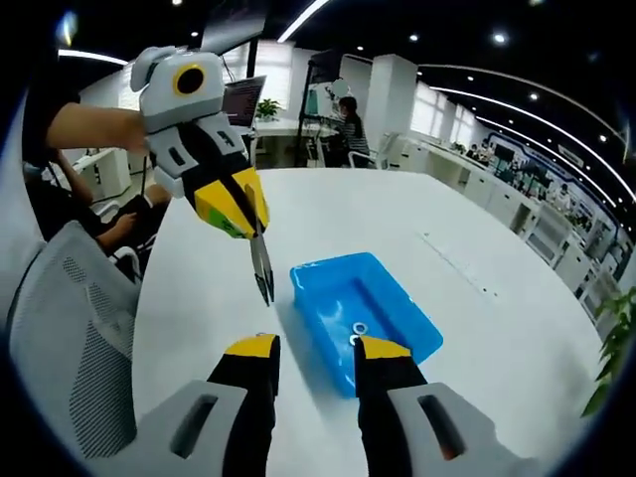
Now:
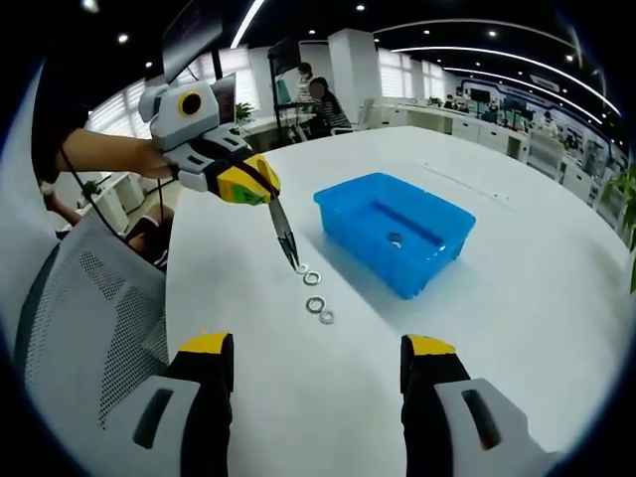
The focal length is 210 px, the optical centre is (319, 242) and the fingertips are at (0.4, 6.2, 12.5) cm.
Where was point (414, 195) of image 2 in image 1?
[395, 293]
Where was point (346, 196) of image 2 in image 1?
[324, 275]
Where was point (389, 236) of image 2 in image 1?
[354, 328]
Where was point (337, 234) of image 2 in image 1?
[304, 310]
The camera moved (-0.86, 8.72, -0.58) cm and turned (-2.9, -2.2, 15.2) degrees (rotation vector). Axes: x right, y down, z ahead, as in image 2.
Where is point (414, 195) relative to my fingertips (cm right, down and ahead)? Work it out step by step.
Match in image 1: (395, 293)
Lens distortion: too large to triangulate
Estimated depth ≈ 25.6 cm
Right of the camera ≈ 12.8 cm
Down from the camera ≈ -6.3 cm
Offset = (right, down, depth) − fingertips = (12.8, -6.3, 25.6) − (0.4, 6.2, 12.5) = (12.4, -12.5, 13.1) cm
If I closed now, would that point be between the fingertips? no
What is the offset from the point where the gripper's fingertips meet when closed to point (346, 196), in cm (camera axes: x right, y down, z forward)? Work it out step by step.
Match in image 1: (324, 275)
Lens distortion: small
With the camera's turn undone = (324, 275) rotated by (2.9, 2.2, -15.2) degrees = (339, 261)
Parallax in y = 261 − 196 = 65 px
Pixels from centre = 261 − 242 = 19 px
Depth = (focal length × move down − pixels from centre × move ahead) ÷ parallax = (210 × 8.72 − 19 × (-0.58)) ÷ 65 = (1831.2 − (-11.02)) ÷ 65 = 1842.22 ÷ 65 = 28.3 cm
Right of the camera = (x − centre x) × depth ÷ focal length = (346 − 319) × 28.3 ÷ 210 = 3.6 cm
Down from the camera = (y − centre y) × depth ÷ focal length = (196 − 242) × 28.3 ÷ 210 = -6.2 cm
Offset = (right, down, depth) − fingertips = (3.6, -6.2, 28.3) − (0.4, 6.2, 12.5) = (3.2, -12.4, 15.8) cm
If I closed now, would that point be between the fingertips? no
